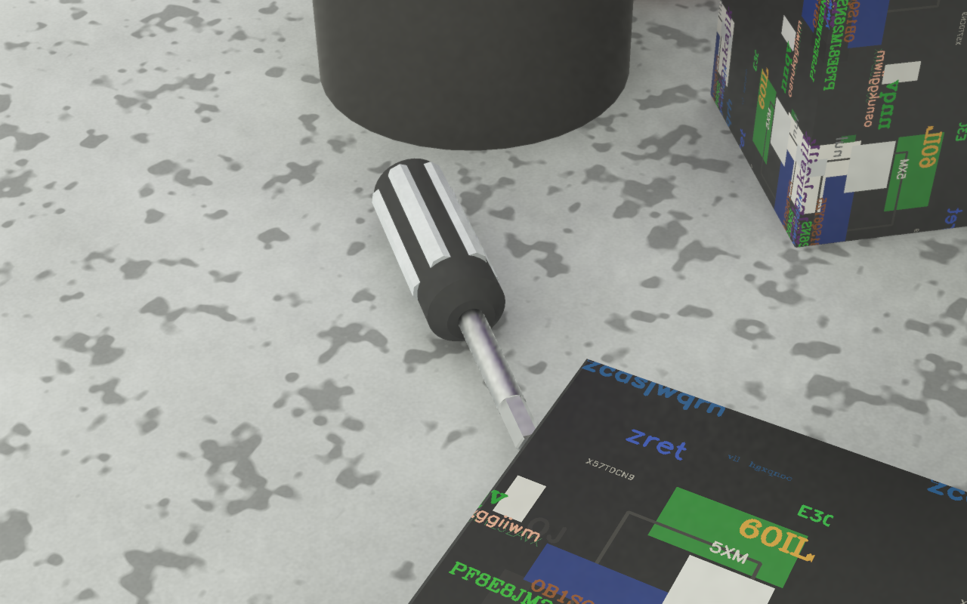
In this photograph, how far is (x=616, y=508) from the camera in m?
0.21

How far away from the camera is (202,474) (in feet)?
0.84

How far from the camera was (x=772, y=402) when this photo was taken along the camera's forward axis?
26.9 centimetres

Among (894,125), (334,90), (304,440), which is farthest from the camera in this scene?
(334,90)

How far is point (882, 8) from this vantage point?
10.56 inches

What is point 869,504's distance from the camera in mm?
212

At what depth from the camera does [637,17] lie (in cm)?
37.7

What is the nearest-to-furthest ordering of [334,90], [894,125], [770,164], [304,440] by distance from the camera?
[304,440] → [894,125] → [770,164] → [334,90]

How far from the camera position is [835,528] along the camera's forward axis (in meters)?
0.21

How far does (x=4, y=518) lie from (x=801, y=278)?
6.23 inches

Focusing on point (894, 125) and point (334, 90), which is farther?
point (334, 90)

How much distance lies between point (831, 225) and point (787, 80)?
0.03m

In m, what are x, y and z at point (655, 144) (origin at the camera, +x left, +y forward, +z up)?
(-0.039, 0.333, 0.036)

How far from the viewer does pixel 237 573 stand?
240mm

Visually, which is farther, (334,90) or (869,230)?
(334,90)

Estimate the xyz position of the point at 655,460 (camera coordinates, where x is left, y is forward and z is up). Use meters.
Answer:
(-0.026, 0.219, -0.024)

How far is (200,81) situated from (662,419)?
0.582 feet

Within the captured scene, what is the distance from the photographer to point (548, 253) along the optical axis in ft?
0.99

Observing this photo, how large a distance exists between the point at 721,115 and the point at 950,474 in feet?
0.38

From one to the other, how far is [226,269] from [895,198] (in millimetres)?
137

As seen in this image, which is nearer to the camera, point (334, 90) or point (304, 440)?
point (304, 440)

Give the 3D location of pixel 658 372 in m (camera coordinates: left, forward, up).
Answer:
(-0.033, 0.275, -0.013)

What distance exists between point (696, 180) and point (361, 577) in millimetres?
128
